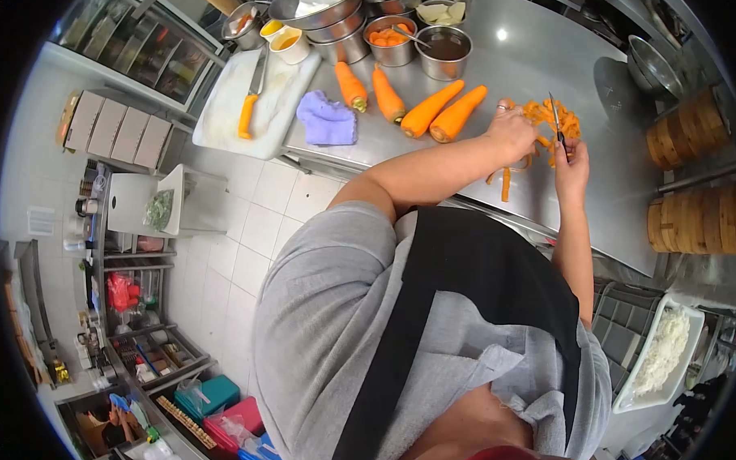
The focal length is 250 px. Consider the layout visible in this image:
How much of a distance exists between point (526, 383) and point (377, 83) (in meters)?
0.567

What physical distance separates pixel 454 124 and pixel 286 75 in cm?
45.6

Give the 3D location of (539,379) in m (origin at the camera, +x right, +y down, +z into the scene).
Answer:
(0.136, 0.121, 0.137)

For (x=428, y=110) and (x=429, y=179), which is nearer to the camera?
(x=429, y=179)

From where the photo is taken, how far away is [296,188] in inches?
57.69

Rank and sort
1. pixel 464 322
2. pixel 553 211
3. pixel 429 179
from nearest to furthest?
pixel 464 322 → pixel 429 179 → pixel 553 211

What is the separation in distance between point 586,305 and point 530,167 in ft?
0.981

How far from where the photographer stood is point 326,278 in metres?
0.168

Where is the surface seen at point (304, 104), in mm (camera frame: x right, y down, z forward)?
(-153, -294, 520)

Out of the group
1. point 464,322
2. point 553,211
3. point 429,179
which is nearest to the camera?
point 464,322

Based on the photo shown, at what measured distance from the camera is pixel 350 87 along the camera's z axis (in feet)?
1.562

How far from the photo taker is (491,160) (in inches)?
12.95

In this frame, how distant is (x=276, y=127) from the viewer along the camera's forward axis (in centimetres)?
54.5

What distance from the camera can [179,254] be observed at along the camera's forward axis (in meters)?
1.805

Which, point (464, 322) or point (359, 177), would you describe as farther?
point (359, 177)

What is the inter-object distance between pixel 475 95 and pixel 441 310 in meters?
0.464

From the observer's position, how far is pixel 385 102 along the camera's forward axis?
462 millimetres

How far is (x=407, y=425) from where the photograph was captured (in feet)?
0.337

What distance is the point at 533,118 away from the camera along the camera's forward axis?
16.34 inches

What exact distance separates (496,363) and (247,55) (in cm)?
95.9

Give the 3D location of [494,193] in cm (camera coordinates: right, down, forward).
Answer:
(24.8, -7.2, 44.1)

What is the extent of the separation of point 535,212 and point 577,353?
35.0cm

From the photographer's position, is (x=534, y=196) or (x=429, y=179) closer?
(x=429, y=179)
